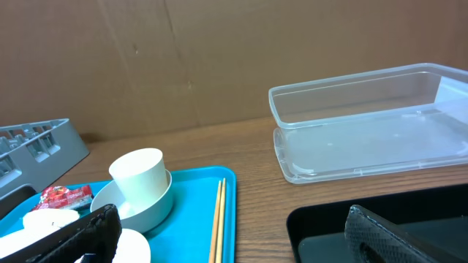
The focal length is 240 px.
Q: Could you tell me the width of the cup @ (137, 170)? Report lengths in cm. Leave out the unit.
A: 6.6
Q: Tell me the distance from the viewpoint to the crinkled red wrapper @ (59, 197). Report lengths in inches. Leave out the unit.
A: 16.1
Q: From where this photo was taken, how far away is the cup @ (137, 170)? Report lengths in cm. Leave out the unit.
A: 34.3
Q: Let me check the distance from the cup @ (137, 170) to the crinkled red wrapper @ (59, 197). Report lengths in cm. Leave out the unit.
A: 18.4
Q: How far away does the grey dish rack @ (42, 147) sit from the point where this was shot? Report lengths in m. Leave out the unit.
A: 0.516
